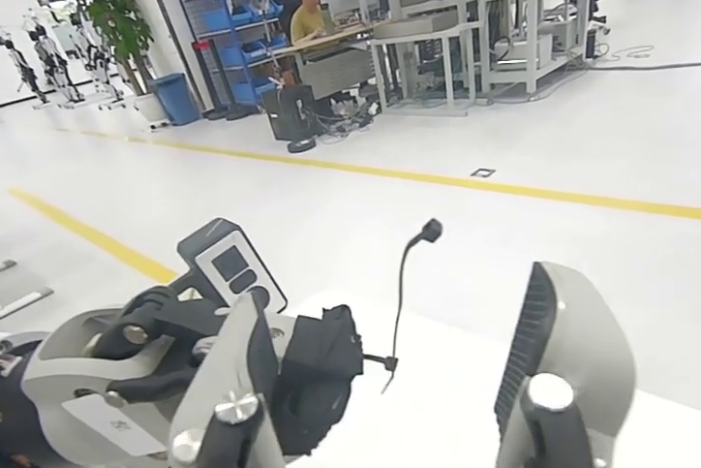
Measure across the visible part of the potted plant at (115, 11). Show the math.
Actual size ≈ 55.5 cm
Edges: (92, 26), (135, 0)
Apparent size = √((135 - 92)² + (26 - 0)²) = 50 px
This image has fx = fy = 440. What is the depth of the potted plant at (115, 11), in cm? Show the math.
Distance from the camera = focal length · actual size / apparent size = 440 · 55.5 / 50 = 488.4 cm
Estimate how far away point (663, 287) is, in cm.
154.7
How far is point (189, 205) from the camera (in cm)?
310.5
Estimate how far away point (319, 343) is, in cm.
14.6
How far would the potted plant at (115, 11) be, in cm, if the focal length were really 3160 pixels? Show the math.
Distance from the camera = focal length · actual size / apparent size = 3160 · 55.5 / 50 = 3507.6 cm
